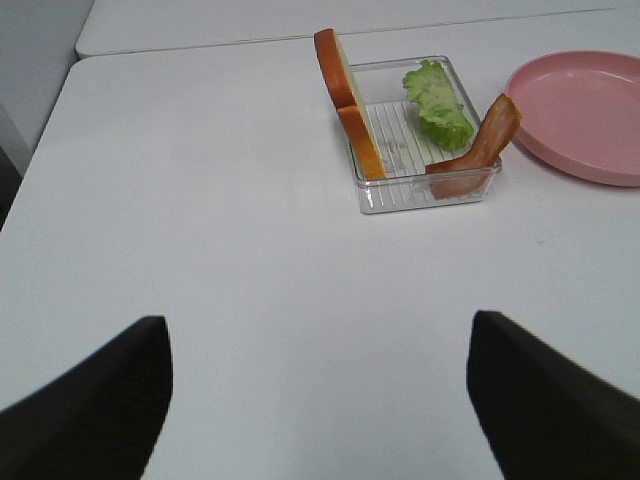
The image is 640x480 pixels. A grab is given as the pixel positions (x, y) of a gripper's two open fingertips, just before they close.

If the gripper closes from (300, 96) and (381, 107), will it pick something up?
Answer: Yes

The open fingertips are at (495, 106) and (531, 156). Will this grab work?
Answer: No

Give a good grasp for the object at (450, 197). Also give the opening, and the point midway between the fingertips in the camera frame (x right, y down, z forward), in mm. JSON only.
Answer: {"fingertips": [[416, 154], [444, 206]], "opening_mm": 74, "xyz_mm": [109, -38, 482]}

